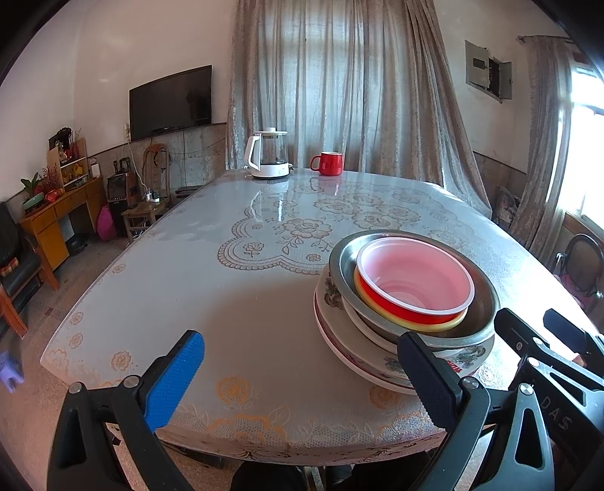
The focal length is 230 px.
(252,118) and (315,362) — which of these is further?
(252,118)

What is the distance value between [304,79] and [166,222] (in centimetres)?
178.3

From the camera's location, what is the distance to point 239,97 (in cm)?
155.7

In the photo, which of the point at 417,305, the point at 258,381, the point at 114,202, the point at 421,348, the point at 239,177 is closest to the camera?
the point at 421,348

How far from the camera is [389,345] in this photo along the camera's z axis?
6.15 inches

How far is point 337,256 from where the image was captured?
0.686 feet

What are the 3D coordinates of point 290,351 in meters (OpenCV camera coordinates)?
(-0.009, 0.081, 0.205)

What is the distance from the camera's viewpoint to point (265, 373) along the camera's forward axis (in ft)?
0.606

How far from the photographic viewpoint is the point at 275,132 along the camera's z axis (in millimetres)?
684

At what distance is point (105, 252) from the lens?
1797 millimetres

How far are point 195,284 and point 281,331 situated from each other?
13.6 cm

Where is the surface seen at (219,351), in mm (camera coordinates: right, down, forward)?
(-77, 83, 200)

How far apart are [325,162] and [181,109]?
1.828m

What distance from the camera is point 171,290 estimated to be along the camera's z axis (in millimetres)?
269

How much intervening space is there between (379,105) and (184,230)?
192.7cm

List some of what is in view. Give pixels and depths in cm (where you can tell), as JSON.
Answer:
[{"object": "round table", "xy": [227, 302], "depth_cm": 25.7}, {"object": "red mug", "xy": [328, 163], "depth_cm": 80.0}, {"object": "steel bowl", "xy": [485, 306], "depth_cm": 16.3}, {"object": "yellow bowl", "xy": [423, 327], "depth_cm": 14.9}, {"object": "white kettle", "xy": [268, 155], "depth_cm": 72.3}, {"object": "cabinet", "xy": [57, 215]}]

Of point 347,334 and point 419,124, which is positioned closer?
point 347,334

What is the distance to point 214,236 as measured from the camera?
0.394 meters
